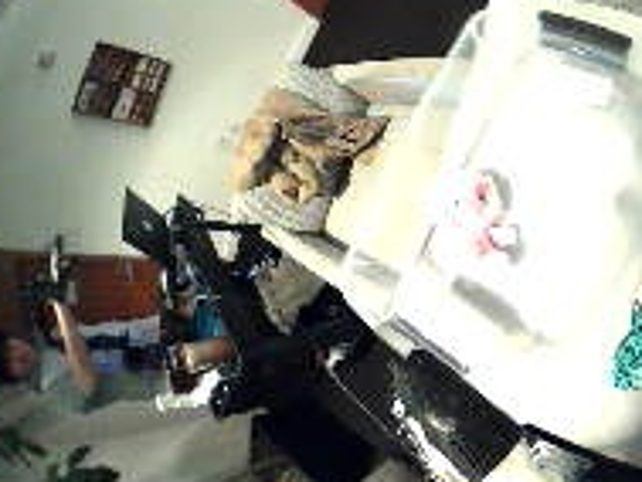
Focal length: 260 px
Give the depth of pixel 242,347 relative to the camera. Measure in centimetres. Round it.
Its depth is about 75 centimetres.
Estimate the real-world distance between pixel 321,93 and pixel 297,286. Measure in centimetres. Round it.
Estimated: 92 centimetres.
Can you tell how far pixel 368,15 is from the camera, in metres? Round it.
Roughly 1.71 metres.
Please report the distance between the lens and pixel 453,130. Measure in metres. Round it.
Somewhere near 0.32 metres.
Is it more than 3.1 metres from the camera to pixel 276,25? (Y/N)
N
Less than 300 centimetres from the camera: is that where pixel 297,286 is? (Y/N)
Y
